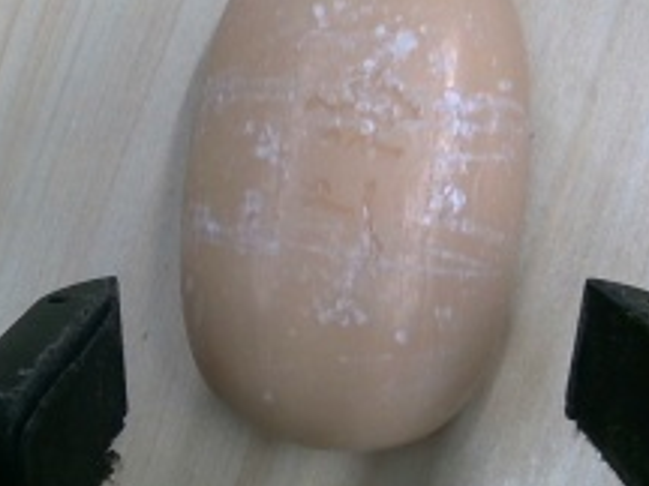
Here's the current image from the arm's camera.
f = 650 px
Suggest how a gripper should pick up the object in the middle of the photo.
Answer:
Grip it gently across its narrower sides.
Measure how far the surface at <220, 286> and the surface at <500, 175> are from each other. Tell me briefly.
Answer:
approx 0.05 metres
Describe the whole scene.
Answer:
A smooth, rounded, peach-coloured object that looks like a bar of soap lies on a light wood-grain surface, with its top edge cut off by the frame. Its face has whitish scuffs, flecks and a few shallow marks. Two dark gripper fingers show at the lower left and lower right, one on each side of it.
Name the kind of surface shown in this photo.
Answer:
It is a pale surface with a wood grain pattern.
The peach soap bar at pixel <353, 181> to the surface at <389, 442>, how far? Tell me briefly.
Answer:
Somewhere around 0.04 metres.
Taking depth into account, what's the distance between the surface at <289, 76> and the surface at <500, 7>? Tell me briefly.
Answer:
roughly 0.04 metres
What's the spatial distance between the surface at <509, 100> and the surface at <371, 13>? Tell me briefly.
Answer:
That's roughly 0.03 metres.
